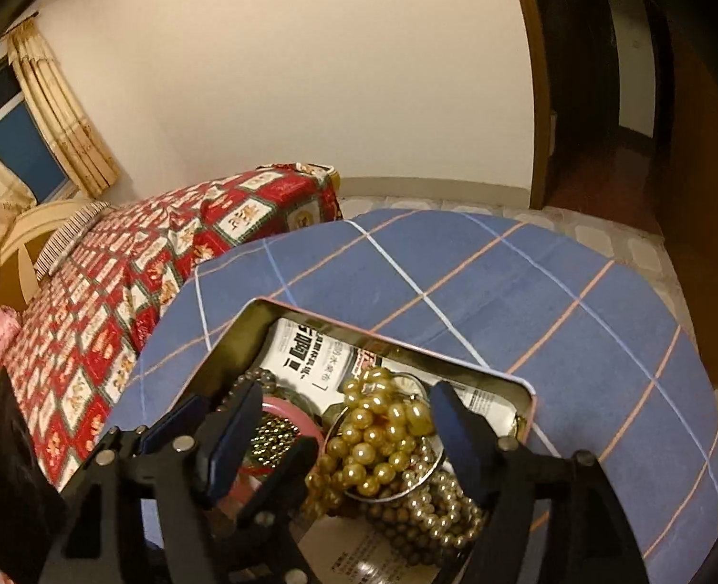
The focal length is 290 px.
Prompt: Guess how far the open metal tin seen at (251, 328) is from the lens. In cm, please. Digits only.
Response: 21.2

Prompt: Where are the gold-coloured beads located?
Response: In the open rectangular box.

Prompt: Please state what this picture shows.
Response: The picture shows black gripper fingers reaching towards an open box of beaded jewellery on a round, blue-covered surface in a bedroom.

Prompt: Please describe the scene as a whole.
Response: The scene is a room with pale walls, a bed with a red patterned cover on the left beside a curtained window, and a dark doorway on the right. In the foreground, a round surface with a blue cover crossed by white and orange lines holds an open rectangular box lined with printed paper and filled with strands of beads. Black gripper fingers extend over the box from the bottom of the view.

